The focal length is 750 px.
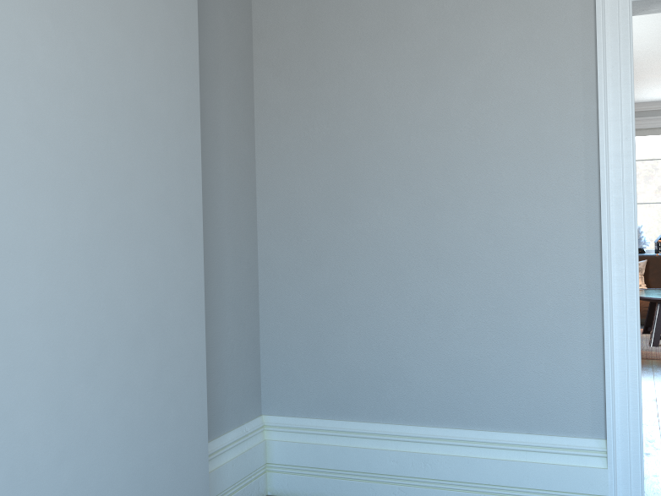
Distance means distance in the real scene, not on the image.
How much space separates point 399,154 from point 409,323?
28.9 inches

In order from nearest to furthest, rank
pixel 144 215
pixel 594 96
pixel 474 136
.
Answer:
1. pixel 144 215
2. pixel 594 96
3. pixel 474 136

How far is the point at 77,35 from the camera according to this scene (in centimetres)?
200

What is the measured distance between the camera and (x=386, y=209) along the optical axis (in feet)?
10.7

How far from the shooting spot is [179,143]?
2436 mm

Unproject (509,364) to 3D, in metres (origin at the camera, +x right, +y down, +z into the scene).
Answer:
(0.74, 0.48, 3.09)

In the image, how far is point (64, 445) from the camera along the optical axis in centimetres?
195

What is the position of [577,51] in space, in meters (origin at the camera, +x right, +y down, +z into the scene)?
(0.99, -0.78, 2.94)

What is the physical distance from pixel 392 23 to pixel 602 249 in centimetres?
131

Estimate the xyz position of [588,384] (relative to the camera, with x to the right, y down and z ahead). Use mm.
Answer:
(1028, 545, 2969)

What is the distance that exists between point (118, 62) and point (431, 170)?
148cm

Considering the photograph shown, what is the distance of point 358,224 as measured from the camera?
3.32 metres

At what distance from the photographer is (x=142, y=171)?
2.25m

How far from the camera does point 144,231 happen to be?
7.41 feet

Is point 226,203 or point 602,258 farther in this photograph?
point 226,203

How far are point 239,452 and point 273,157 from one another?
1323mm

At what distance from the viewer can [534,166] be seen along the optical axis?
3.02 meters

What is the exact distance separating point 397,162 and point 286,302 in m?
0.83

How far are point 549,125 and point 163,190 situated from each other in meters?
1.58

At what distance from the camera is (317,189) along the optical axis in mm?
3391

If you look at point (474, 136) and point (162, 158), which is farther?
point (474, 136)

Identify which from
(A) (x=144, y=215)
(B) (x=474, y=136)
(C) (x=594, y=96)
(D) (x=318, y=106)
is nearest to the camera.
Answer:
(A) (x=144, y=215)

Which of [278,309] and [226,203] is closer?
[226,203]
